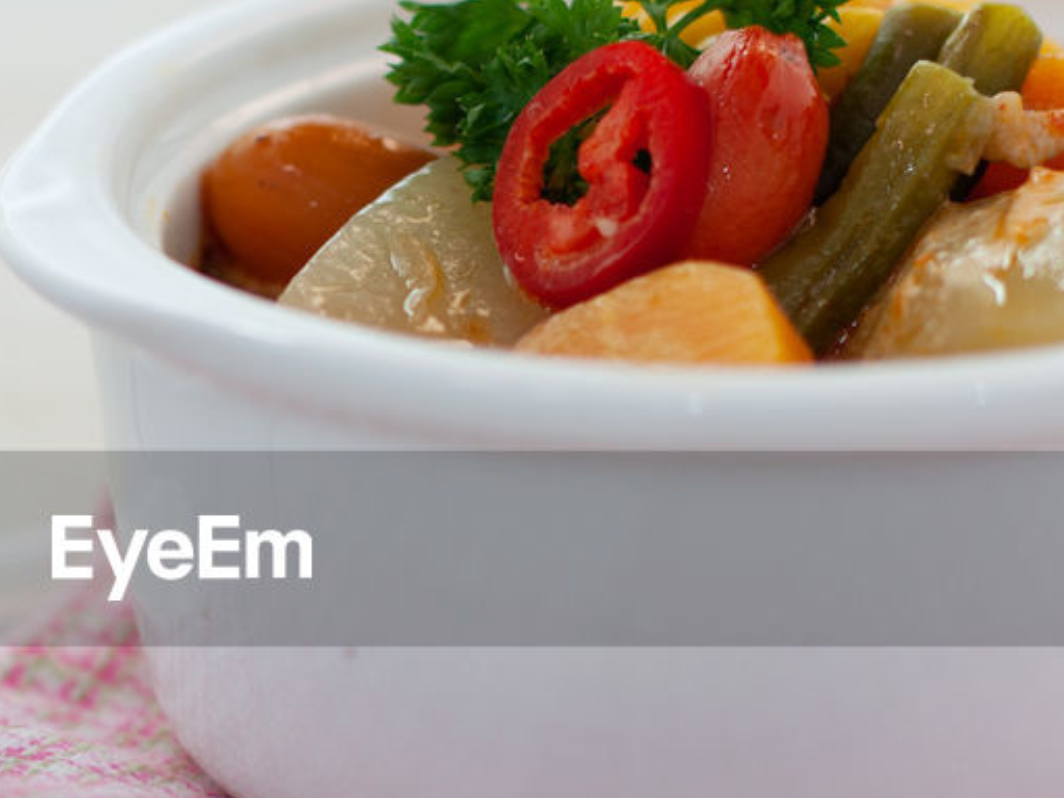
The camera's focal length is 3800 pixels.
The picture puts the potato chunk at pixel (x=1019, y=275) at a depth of thirty-two centimetres.
